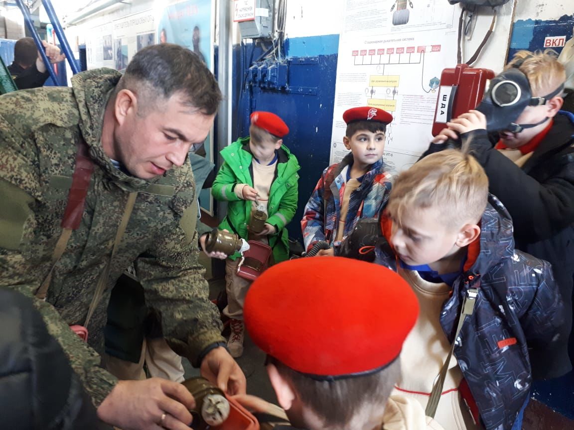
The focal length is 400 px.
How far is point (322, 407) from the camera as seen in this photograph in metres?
0.70

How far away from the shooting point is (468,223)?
3.96 feet

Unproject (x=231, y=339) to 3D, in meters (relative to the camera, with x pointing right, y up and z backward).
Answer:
(-0.40, -0.90, -2.90)

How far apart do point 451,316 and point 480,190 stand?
396 mm

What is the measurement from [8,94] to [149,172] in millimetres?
446

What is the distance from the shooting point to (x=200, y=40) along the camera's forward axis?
418cm

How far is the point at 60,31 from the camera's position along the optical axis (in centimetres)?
276

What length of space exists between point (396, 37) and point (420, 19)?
0.63 ft

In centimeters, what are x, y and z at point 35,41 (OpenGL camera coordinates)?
(-198, 137, -314)

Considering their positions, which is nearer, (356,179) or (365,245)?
(365,245)

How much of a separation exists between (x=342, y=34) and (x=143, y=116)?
2.09m

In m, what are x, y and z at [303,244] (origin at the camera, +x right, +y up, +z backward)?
(0.14, -0.25, -3.34)

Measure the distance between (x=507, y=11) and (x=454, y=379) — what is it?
1.75 metres

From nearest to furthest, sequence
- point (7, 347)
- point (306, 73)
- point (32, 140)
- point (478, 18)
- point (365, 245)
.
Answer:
1. point (7, 347)
2. point (32, 140)
3. point (365, 245)
4. point (478, 18)
5. point (306, 73)

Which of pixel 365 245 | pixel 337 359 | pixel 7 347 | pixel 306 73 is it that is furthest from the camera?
pixel 306 73

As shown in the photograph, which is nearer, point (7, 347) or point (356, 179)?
point (7, 347)

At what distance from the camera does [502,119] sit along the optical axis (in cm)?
146

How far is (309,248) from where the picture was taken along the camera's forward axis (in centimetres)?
220

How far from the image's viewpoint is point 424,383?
1274 millimetres

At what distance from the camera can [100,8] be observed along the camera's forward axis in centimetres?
652

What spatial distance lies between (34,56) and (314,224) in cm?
306

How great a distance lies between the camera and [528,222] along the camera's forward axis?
55.6 inches
